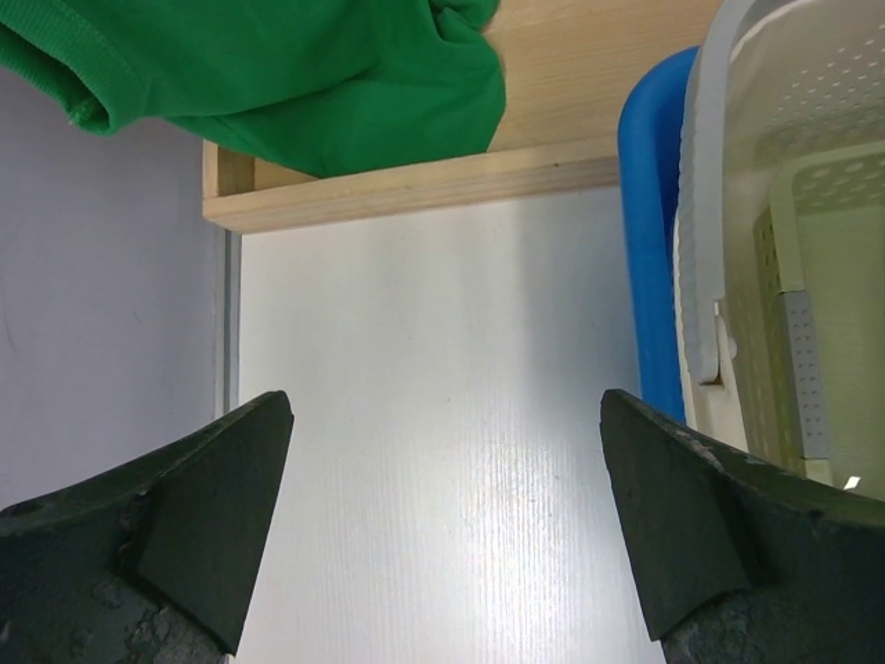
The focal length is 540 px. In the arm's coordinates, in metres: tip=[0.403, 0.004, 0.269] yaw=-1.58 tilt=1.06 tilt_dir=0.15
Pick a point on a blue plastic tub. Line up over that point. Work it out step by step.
Blue plastic tub: pixel (650, 130)
Going straight down, the gripper lands at: (543, 409)
Gap right in the picture ≈ 0.072 m
Gap up in the picture ≈ 0.135 m
Picture right, in the arm's axes = (cos(yaw), sin(yaw)) = (cos(-1.58), sin(-1.58)) = (-0.009, -1.000)
Picture up, in the arm's axes = (-sin(yaw), cos(yaw)) = (1.000, -0.009)
Move = gap right × picture right + gap up × picture up = 0.072 × (-0.009, -1.000) + 0.135 × (1.000, -0.009) = (0.134, -0.073) m
New position = tip + move = (0.403, 0.004) + (0.134, -0.073) = (0.537, -0.069) m
Distance to move = √(0.134² + (-0.073)²) = 0.153 m
Lined up before the move (within 0.02 m)? 0.153 ≥ 0.02, so no
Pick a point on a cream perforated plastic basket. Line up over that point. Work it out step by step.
Cream perforated plastic basket: pixel (788, 76)
Going straight down, the gripper lands at: (543, 409)
Gap right in the picture ≈ 0.127 m
Gap up in the picture ≈ 0.139 m
Picture right, in the arm's axes = (cos(yaw), sin(yaw)) = (cos(-1.58), sin(-1.58)) = (-0.009, -1.000)
Picture up, in the arm's axes = (-sin(yaw), cos(yaw)) = (1.000, -0.009)
Move = gap right × picture right + gap up × picture up = 0.127 × (-0.009, -1.000) + 0.139 × (1.000, -0.009) = (0.138, -0.128) m
New position = tip + move = (0.403, 0.004) + (0.138, -0.128) = (0.541, -0.124) m
Distance to move = √(0.138² + (-0.128)²) = 0.188 m
Lined up before the move (within 0.02 m)? 0.188 ≥ 0.02, so no
